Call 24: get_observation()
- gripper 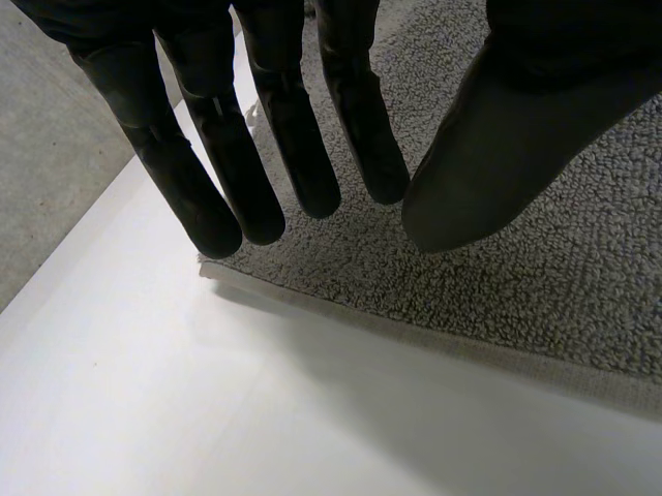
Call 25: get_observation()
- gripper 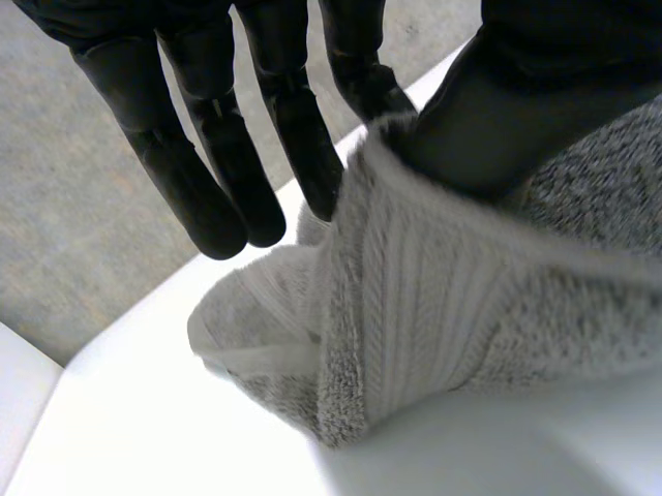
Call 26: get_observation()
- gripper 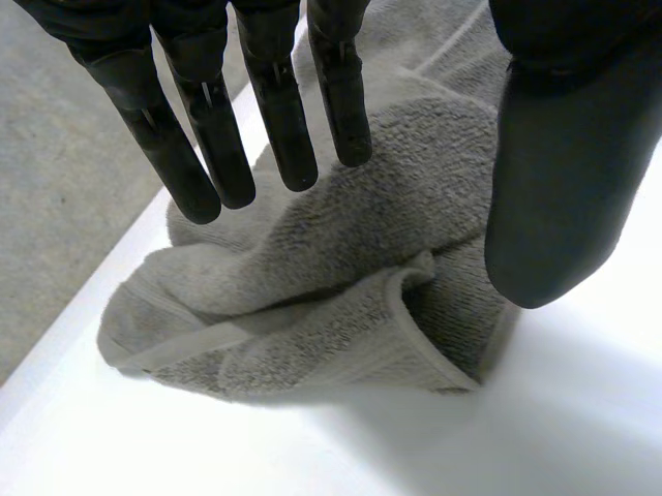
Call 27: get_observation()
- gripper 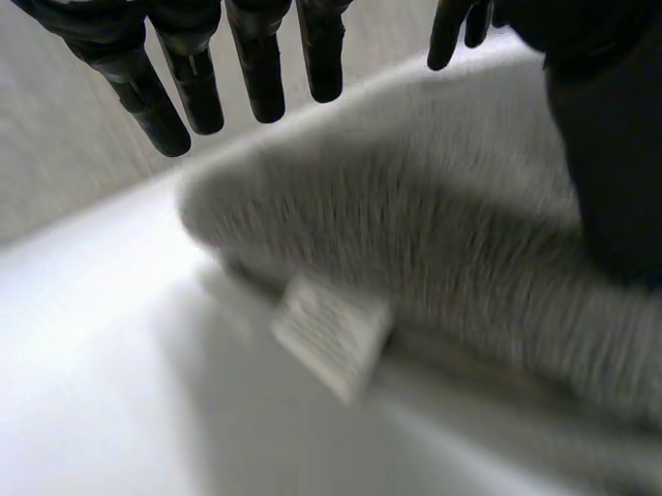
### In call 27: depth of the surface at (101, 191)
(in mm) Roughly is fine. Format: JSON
{"result_mm": 572}

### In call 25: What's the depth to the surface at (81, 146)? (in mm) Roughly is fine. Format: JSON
{"result_mm": 559}

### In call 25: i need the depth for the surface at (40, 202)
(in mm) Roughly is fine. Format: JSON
{"result_mm": 559}

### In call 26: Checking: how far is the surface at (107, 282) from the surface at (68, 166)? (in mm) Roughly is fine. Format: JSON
{"result_mm": 193}

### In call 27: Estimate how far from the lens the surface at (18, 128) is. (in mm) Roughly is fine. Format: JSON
{"result_mm": 503}

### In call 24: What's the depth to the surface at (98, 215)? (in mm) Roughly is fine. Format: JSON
{"result_mm": 549}

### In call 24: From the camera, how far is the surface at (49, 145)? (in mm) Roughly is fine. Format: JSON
{"result_mm": 561}

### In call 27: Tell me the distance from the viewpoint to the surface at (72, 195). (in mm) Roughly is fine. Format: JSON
{"result_mm": 552}

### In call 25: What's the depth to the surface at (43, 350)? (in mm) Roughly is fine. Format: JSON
{"result_mm": 606}

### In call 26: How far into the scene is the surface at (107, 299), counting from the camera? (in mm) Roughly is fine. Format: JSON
{"result_mm": 537}

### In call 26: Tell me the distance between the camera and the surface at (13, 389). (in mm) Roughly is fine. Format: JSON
{"result_mm": 555}

